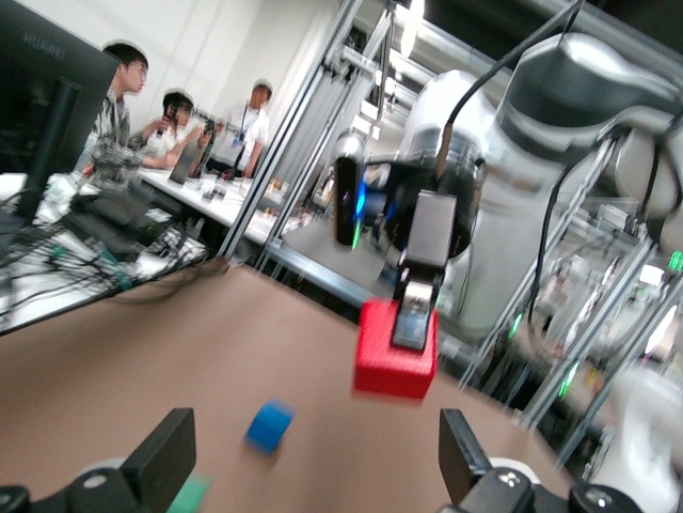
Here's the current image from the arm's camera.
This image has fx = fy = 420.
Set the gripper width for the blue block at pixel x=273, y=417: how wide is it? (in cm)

~5.0 centimeters

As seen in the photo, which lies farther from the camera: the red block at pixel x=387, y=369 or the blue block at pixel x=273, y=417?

The blue block

